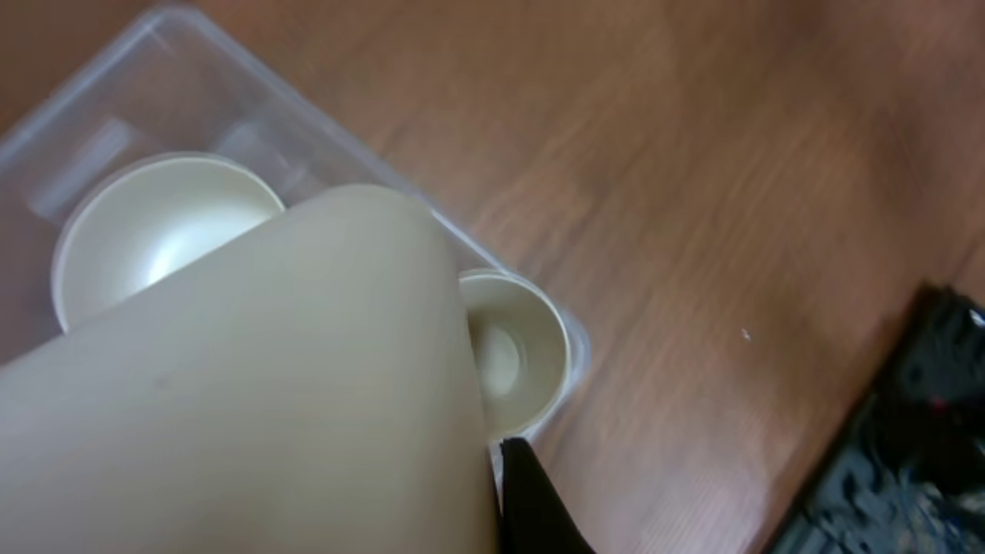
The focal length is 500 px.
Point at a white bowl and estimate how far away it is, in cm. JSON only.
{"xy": [186, 200], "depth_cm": 39.2}
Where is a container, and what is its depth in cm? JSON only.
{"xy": [176, 93], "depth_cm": 38.5}
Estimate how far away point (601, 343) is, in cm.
45.0
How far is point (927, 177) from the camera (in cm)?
49.0
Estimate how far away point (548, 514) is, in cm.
6.4
